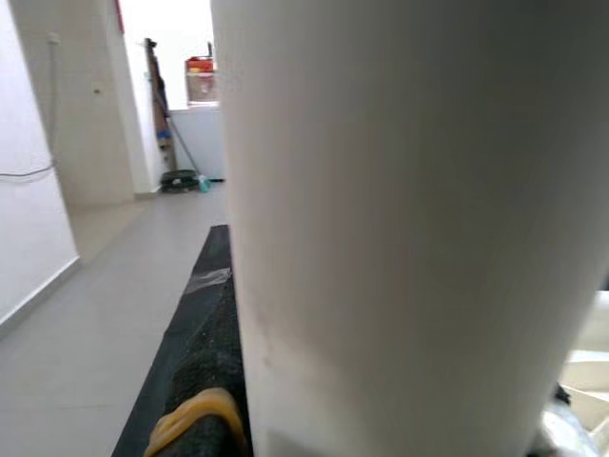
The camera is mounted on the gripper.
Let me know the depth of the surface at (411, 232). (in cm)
~4.2cm

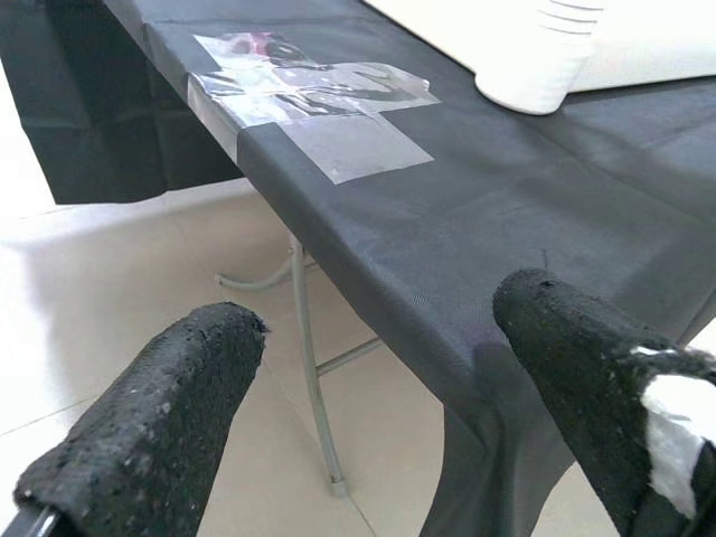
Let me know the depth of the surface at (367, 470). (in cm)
~85.1cm

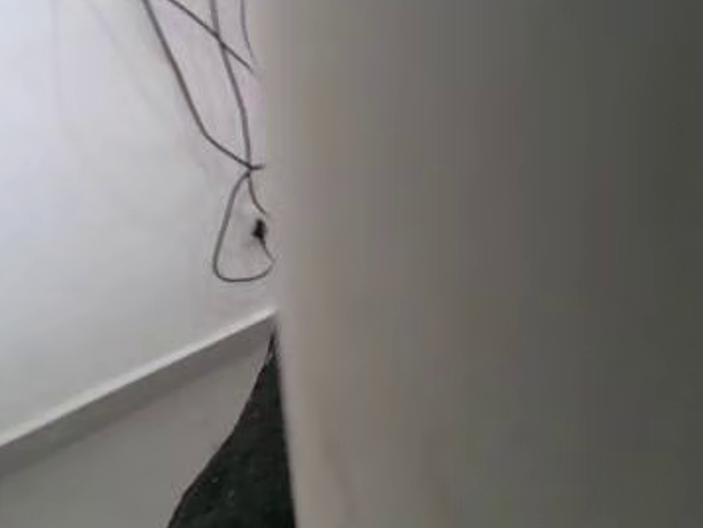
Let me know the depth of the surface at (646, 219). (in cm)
~4.2cm

